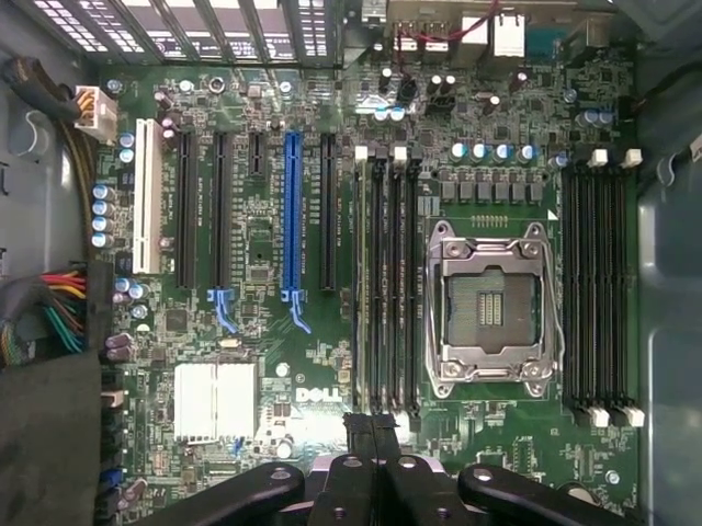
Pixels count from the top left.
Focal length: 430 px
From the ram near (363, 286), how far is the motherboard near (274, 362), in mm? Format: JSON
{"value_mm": 68}
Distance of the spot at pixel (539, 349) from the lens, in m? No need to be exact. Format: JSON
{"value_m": 0.25}
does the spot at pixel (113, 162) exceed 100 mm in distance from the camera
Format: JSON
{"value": true}
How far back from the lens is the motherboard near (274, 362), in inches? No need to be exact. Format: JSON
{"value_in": 10}
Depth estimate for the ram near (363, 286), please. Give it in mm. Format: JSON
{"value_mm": 253}
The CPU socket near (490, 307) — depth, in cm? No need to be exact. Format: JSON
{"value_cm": 25}
